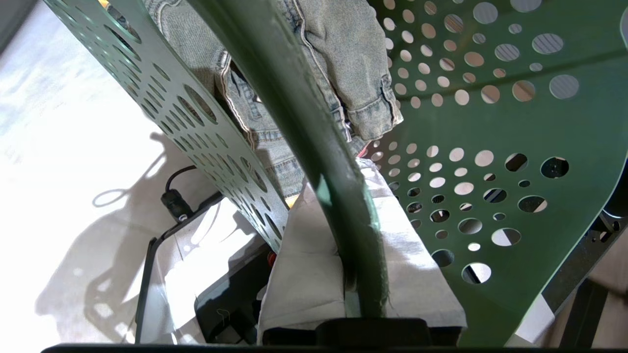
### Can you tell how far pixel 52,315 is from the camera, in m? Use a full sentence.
Looking through the camera, pixel 52,315 is about 0.581 m away.

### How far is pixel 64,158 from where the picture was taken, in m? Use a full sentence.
Measured from the camera, pixel 64,158 is 0.588 m away.

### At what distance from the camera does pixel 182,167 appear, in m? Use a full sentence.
Along the camera's viewing axis, pixel 182,167 is 0.663 m out.

